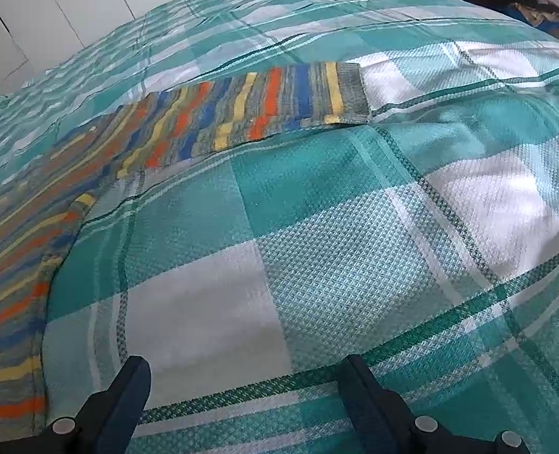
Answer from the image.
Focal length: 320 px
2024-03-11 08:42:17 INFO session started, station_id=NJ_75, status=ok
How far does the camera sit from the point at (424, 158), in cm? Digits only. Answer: 17.2
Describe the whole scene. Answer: A bed or similar soft surface is covered with a teal, white and green plaid cloth that has some wrinkles. A striped cloth in blue, yellow, orange and grey lies across it, running from the left side toward the top. Two dark gripper fingers show at the bottom edge.
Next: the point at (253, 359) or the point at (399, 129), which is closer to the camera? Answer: point at (253, 359)
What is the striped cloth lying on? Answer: the plaid cloth
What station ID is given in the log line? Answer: NJ_75
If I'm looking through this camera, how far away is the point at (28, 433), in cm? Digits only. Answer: 10.8
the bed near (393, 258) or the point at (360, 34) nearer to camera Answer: bed near (393, 258)
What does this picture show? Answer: It shows a multicoloured striped cloth spread over checked fabric, with parts of a dark gripper in view.
